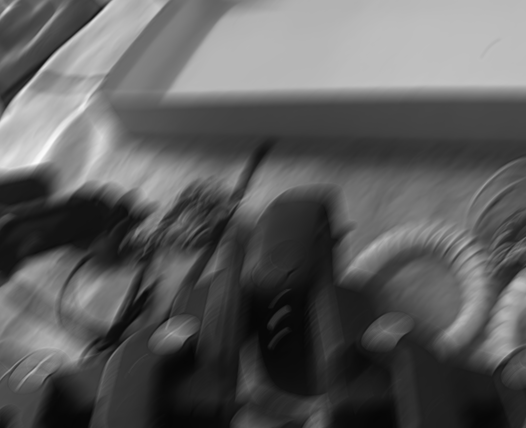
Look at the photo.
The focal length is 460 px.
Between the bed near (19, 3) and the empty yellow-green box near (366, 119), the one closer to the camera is the empty yellow-green box.
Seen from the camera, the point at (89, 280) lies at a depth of 206 mm.
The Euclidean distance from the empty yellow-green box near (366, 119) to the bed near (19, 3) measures 805 mm.
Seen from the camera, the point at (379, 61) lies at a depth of 232 mm.
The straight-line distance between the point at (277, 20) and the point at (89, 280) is 208 mm.
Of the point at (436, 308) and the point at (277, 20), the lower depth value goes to the point at (436, 308).
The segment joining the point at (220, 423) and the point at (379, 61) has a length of 213 mm.
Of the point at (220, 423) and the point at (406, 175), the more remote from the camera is the point at (406, 175).
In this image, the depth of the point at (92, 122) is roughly 288 mm.
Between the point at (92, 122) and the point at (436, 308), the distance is 242 mm.
